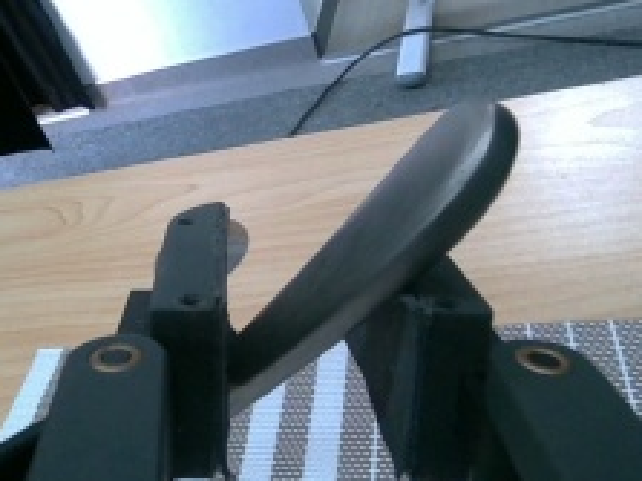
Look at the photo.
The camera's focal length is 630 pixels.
The depth of the spot at pixel column 559, row 18 is 146 centimeters.
The camera sees the spot at pixel column 588, row 108 at a depth of 30 centimeters.
The depth of the spot at pixel column 464, row 15 is 159 centimeters.
The spot at pixel column 634, row 375 sits 20 centimeters from the camera.
